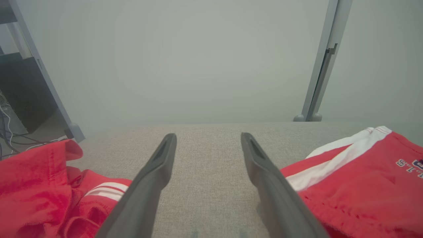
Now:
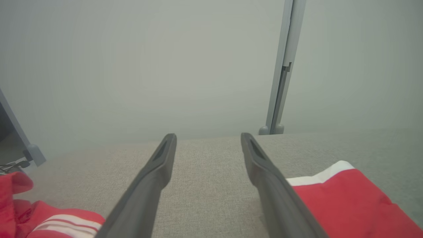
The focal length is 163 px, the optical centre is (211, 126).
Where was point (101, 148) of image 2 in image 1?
[139, 126]
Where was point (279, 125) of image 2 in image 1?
[316, 114]
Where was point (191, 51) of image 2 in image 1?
[227, 30]
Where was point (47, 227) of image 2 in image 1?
[99, 193]
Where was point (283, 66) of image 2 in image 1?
[327, 49]
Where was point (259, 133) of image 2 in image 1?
[293, 120]
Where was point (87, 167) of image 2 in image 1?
[128, 142]
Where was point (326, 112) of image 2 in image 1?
[373, 101]
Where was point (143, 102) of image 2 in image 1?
[176, 84]
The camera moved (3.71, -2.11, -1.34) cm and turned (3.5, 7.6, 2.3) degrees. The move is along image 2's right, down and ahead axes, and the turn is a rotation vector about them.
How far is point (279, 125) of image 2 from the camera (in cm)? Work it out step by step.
In image 1: (316, 114)
Lens distortion: small
With the camera's turn undone = (316, 114) rotated by (-3.5, -7.6, -2.3) degrees = (287, 121)
Disparity in x = 287 - 279 = 8 px, too small to triangulate
Estimated depth ~ 74.2 cm
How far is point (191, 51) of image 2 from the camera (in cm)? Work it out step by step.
In image 1: (227, 30)
Lens distortion: small
With the camera's turn undone = (227, 30) rotated by (-3.5, -7.6, -2.3) degrees = (202, 43)
Disparity in x = 202 - 191 = 11 px
Pixels from centre = 202 - 211 = -9 px
Depth = (focal length * move right - pixels from centre * move ahead) / disparity = (163 * 3.71 - (-9) * (-1.34)) / 11 = (604.73 - 12.06) / 11 = 592.67 / 11 = 53.9 cm
